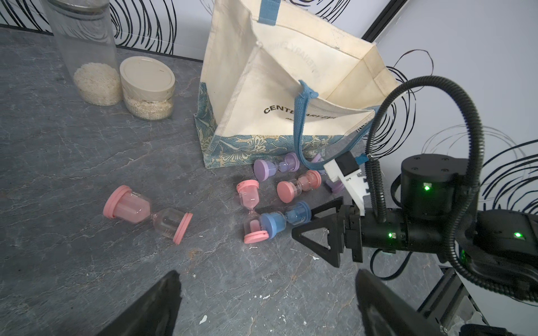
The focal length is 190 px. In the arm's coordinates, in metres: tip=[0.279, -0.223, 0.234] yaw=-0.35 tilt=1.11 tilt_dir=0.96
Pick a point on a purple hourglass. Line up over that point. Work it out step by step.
Purple hourglass: pixel (275, 168)
Spot straight below the gripper: (194, 291)
Gap right in the picture ≈ 0.120 m
Gap up in the picture ≈ 0.211 m
Picture right, in the arm's axes = (cos(yaw), sin(yaw)) = (cos(-0.35), sin(-0.35)) = (0.939, -0.343)
Picture up, in the arm's axes = (-sin(yaw), cos(yaw)) = (0.343, 0.939)
Move = gap right × picture right + gap up × picture up = 0.120 × (0.939, -0.343) + 0.211 × (0.343, 0.939) = (0.185, 0.157) m
Target = tip + move = (0.279, -0.223) + (0.185, 0.157) = (0.464, -0.066) m
Distance to move = √(0.185² + 0.157²) = 0.243 m
Lined up already (within 0.02 m)? 0.243 ≥ 0.02, so no
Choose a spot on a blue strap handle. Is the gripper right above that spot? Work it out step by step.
Blue strap handle: pixel (299, 127)
Spot straight below the gripper: (194, 291)
Gap right in the picture ≈ 0.083 m
Gap up in the picture ≈ 0.186 m
Picture right, in the arm's axes = (cos(yaw), sin(yaw)) = (cos(-0.35), sin(-0.35)) = (0.939, -0.343)
Picture up, in the arm's axes = (-sin(yaw), cos(yaw)) = (0.343, 0.939)
Move = gap right × picture right + gap up × picture up = 0.083 × (0.939, -0.343) + 0.186 × (0.343, 0.939) = (0.142, 0.146) m
Target = tip + move = (0.279, -0.223) + (0.142, 0.146) = (0.421, -0.077) m
Distance to move = √(0.142² + 0.146²) = 0.204 m
Lined up (within 0.02 m)? 0.204 ≥ 0.02, so no
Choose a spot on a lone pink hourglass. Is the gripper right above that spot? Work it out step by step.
Lone pink hourglass: pixel (147, 213)
Spot straight below the gripper: (194, 291)
Gap right in the picture ≈ -0.086 m
Gap up in the picture ≈ 0.087 m
Picture right, in the arm's axes = (cos(yaw), sin(yaw)) = (cos(-0.35), sin(-0.35)) = (0.939, -0.343)
Picture up, in the arm's axes = (-sin(yaw), cos(yaw)) = (0.343, 0.939)
Move = gap right × picture right + gap up × picture up = -0.086 × (0.939, -0.343) + 0.087 × (0.343, 0.939) = (-0.051, 0.111) m
Target = tip + move = (0.279, -0.223) + (-0.051, 0.111) = (0.228, -0.112) m
Distance to move = √((-0.051)² + 0.111²) = 0.122 m
Lined up (within 0.02 m)? 0.122 ≥ 0.02, so no
